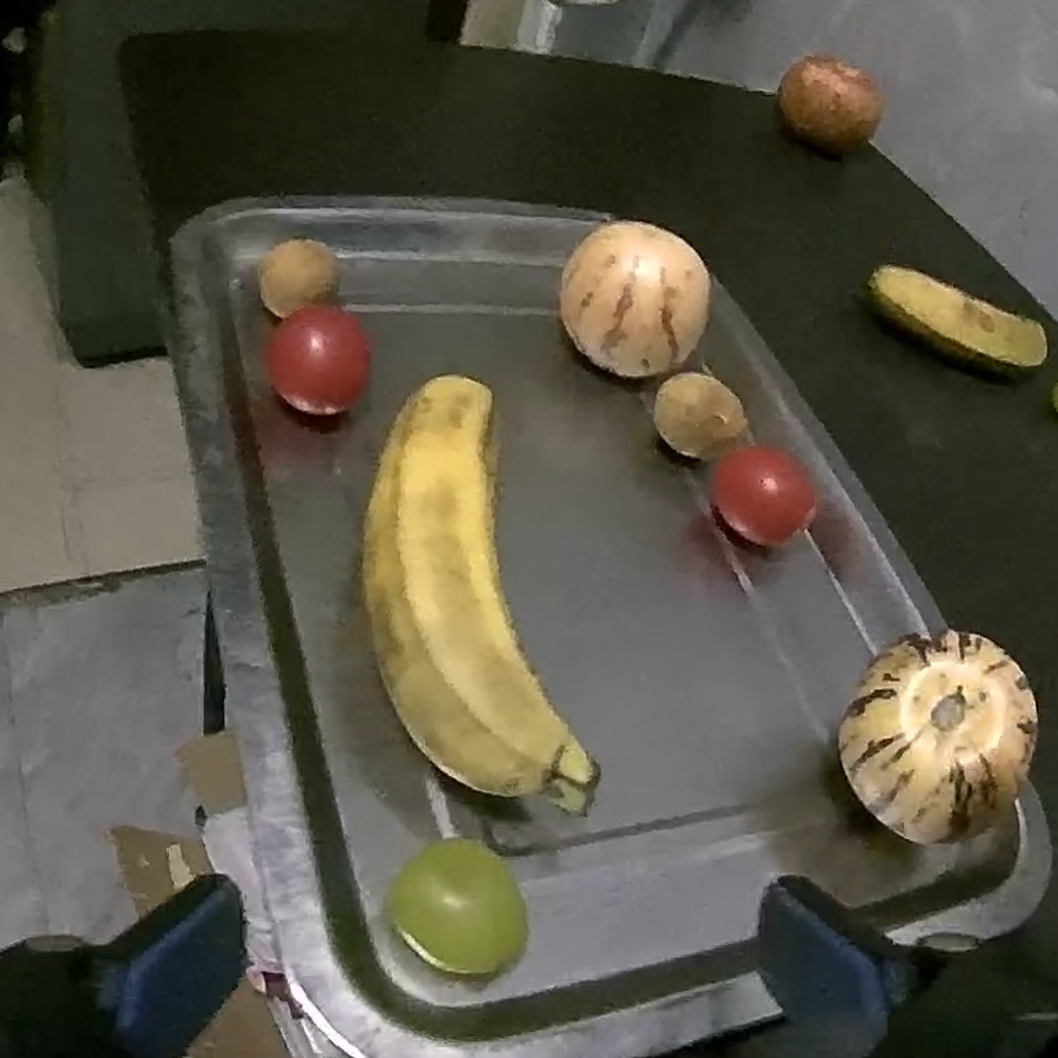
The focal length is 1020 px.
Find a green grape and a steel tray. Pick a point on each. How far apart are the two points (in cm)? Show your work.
Green grape: pixel (458, 907), depth ≈ 19.7 cm
Steel tray: pixel (218, 574), depth ≈ 23.8 cm
Offset in the image plane ≈ 9.1 cm
Depth offset = 23.8 - 19.7 = 4.1 cm
Distance = sqrt(offset in the image plane^2 + depth offset^2) = sqrt(9.1^2 + 4.1^2) = 10.0 cm
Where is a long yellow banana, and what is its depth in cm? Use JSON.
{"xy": [445, 588], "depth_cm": 22.7}
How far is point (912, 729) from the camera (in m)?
0.23
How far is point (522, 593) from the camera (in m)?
0.28
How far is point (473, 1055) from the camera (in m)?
0.18
